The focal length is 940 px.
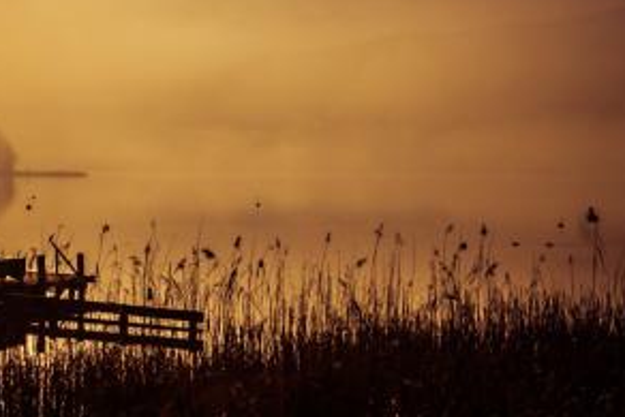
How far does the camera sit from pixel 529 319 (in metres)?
12.9

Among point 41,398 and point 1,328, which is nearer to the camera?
point 41,398

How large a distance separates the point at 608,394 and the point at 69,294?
17.4m

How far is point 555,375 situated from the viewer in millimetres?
8914

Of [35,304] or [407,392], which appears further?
[35,304]

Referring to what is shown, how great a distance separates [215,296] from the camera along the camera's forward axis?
15832 mm

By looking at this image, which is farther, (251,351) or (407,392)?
(251,351)

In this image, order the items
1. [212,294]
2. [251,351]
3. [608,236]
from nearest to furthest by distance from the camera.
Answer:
[251,351]
[212,294]
[608,236]

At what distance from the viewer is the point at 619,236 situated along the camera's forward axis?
5751 centimetres

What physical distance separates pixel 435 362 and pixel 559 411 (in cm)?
174

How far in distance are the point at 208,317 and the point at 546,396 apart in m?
6.73

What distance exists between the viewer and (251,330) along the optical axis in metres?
11.9

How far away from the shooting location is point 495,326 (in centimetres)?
1267

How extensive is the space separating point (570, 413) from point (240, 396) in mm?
2760

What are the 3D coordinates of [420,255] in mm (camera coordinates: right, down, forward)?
(5674, 2466, 52040)

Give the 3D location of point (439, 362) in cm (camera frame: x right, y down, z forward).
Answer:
(124, 152, 978)

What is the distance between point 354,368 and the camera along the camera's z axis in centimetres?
942

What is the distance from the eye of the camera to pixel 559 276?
38.8m

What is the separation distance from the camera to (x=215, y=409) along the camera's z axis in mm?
8208

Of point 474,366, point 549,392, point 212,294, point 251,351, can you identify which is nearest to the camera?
point 549,392

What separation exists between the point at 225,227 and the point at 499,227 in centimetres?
2104

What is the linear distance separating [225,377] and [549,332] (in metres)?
5.14

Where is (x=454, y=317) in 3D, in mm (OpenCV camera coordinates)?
(1818, 1404, 12789)
